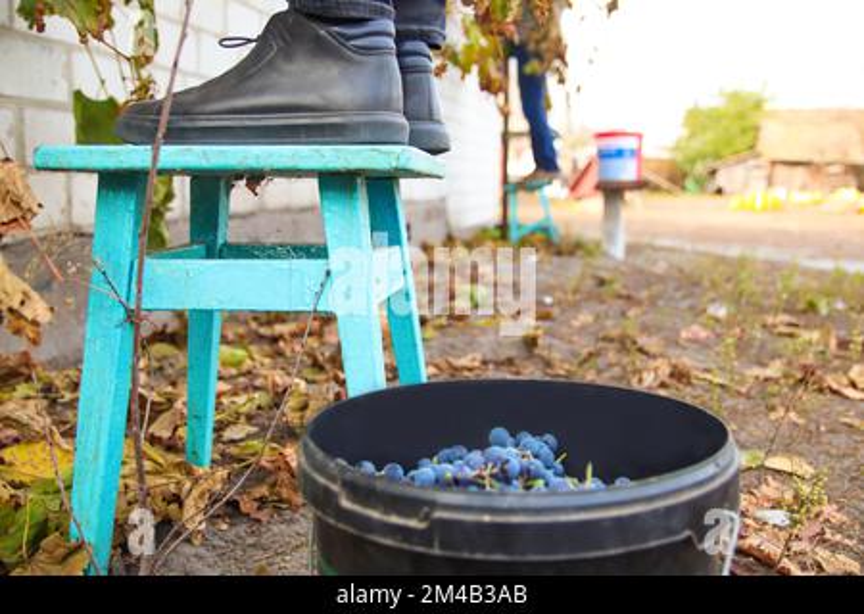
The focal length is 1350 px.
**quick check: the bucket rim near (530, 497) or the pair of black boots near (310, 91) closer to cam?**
That's the bucket rim.

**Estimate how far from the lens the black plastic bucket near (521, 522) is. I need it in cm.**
98.3 centimetres from the camera.

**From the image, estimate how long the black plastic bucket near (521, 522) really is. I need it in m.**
About 0.332 metres, I think.

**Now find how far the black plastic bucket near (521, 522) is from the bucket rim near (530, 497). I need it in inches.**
My estimate is 0.8 inches.

